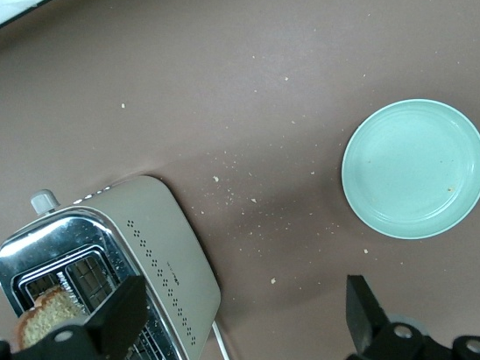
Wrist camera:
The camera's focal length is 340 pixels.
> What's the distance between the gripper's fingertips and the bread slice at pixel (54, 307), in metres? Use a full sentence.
The bread slice at pixel (54, 307) sits 0.31 m from the gripper's fingertips.
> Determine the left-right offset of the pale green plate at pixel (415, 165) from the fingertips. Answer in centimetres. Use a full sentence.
Relative to the jaws, the side-to-side position of the pale green plate at pixel (415, 165) is 22 cm to the right.
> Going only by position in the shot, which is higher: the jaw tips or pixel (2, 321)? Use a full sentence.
In the shot, the jaw tips appear higher than pixel (2, 321).
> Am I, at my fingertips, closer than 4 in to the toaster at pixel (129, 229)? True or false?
false
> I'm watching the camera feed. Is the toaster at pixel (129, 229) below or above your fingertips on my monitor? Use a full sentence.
The toaster at pixel (129, 229) appears above the fingertips in the picture.
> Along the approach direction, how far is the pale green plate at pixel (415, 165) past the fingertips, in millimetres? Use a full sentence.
Looking down the gripper's axis, the fingertips are behind the pale green plate at pixel (415, 165) by 323 mm.
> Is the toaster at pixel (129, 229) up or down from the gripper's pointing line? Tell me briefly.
Move the gripper down.
